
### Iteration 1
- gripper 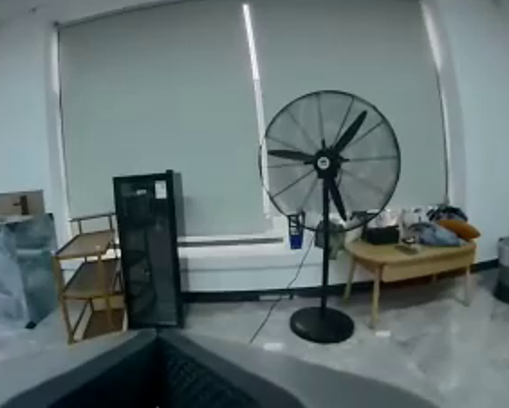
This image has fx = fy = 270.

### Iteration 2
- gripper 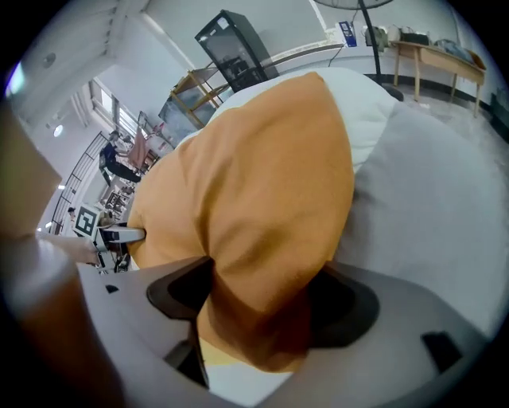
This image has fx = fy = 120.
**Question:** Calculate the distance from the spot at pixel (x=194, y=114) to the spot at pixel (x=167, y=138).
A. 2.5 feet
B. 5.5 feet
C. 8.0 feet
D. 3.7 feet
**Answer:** B

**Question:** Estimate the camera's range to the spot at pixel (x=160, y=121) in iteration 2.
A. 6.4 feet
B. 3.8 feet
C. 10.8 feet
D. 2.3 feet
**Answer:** A

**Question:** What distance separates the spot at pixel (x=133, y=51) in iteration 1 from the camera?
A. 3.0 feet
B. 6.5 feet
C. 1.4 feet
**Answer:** B

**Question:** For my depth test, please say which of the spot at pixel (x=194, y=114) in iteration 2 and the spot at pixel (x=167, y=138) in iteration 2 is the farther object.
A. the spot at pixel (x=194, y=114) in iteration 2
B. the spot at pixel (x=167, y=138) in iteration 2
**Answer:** B

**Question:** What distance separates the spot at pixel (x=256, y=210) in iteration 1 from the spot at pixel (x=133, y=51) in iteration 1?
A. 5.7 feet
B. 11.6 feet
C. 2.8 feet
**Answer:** A

